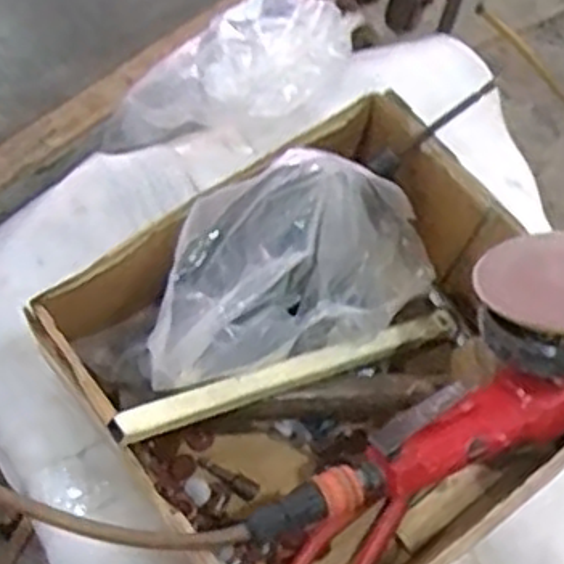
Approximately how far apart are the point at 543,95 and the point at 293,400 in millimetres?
1277

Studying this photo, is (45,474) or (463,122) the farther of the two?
(463,122)

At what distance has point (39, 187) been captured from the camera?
817 mm

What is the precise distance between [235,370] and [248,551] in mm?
138

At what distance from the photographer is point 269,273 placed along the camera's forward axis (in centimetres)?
61.5

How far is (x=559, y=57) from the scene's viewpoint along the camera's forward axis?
1785 millimetres

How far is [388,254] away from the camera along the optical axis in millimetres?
695

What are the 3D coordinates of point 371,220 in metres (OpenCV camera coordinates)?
(0.064, -0.044, 0.677)

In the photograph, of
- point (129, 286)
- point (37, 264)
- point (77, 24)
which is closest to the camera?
point (129, 286)

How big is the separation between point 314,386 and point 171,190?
0.22m

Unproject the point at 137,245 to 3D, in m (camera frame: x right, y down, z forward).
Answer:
(-0.100, -0.026, 0.646)

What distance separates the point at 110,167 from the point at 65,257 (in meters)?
0.09

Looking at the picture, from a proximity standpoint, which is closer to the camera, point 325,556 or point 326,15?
point 325,556

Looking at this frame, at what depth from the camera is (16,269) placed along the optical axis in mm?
773

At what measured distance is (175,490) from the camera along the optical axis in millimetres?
676

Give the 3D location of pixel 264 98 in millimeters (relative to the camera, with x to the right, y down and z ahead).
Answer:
(-15, -152, 779)

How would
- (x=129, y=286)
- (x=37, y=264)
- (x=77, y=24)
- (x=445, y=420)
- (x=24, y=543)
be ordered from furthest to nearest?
(x=24, y=543), (x=77, y=24), (x=37, y=264), (x=129, y=286), (x=445, y=420)

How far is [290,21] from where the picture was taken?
80.1cm

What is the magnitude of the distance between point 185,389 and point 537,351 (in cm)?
22.9

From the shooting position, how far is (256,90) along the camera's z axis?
0.77m

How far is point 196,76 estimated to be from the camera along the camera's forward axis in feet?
2.54

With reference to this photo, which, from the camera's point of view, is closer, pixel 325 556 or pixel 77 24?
pixel 325 556

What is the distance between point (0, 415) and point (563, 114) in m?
1.33
